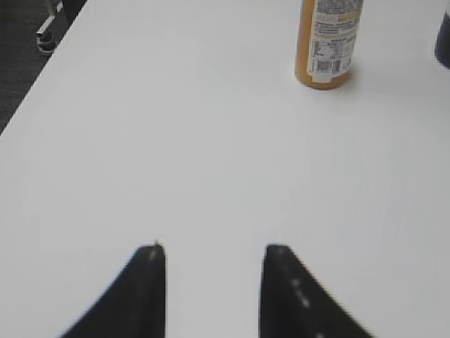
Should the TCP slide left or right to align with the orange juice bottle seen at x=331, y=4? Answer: right
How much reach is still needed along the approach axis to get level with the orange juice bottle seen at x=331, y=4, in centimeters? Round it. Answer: 36 cm
